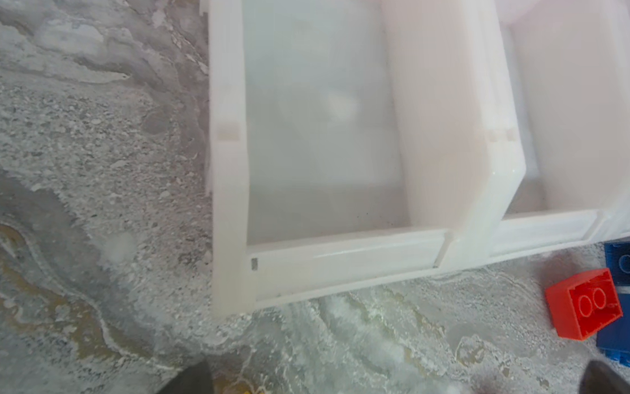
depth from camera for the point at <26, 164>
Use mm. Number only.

185

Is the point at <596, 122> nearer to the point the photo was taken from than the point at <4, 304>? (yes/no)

No

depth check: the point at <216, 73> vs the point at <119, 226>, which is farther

point at <119, 226>

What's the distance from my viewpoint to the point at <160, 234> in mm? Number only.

194

